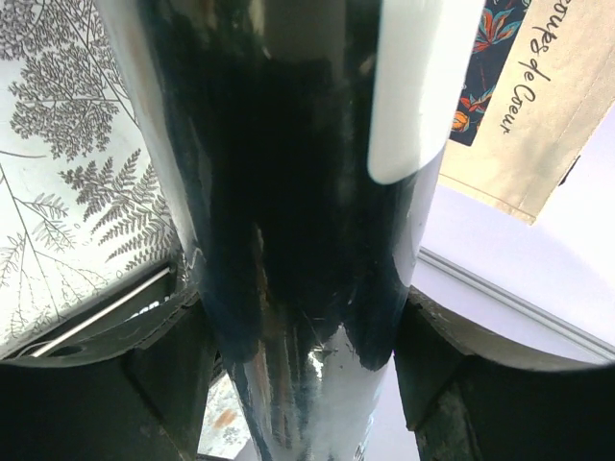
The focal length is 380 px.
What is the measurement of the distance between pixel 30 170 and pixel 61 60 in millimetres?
64

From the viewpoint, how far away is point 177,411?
9.5 cm

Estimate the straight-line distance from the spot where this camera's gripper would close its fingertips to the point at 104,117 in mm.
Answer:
175

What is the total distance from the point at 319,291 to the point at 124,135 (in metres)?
0.219

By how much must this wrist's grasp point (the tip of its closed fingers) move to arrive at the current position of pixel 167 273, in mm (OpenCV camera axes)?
(-122, 15, 178)

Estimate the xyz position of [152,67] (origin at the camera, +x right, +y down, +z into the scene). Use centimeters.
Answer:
(-2.6, -2.7, 6.1)

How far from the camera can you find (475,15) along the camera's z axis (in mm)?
63

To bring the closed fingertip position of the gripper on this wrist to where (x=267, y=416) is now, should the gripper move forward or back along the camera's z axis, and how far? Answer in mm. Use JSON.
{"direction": "back", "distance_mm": 22}

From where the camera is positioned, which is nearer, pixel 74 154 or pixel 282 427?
pixel 282 427

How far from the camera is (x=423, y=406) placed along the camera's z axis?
100 mm

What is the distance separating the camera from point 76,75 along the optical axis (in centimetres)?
20.7

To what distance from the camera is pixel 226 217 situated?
76 millimetres

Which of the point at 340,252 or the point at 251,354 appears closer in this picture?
the point at 340,252

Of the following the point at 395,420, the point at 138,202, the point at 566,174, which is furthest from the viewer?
the point at 395,420

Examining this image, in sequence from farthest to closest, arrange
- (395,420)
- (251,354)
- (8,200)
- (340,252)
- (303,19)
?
(395,420) → (8,200) → (251,354) → (340,252) → (303,19)

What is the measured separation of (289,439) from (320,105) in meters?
0.121

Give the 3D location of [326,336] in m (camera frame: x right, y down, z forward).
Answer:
(0.005, 0.027, 0.098)

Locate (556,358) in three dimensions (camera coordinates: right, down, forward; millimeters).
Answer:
(47, 24, 70)

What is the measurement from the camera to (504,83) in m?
0.380

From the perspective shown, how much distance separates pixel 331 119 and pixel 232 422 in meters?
0.731

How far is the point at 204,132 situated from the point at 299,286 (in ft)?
0.129

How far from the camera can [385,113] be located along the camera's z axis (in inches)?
2.54

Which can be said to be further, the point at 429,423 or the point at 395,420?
the point at 395,420

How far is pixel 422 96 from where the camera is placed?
0.066 meters

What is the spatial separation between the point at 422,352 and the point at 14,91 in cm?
22.5

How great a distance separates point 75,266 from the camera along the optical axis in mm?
264

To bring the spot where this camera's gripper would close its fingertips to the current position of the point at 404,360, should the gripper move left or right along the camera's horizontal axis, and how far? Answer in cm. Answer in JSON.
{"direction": "right", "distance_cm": 3.2}
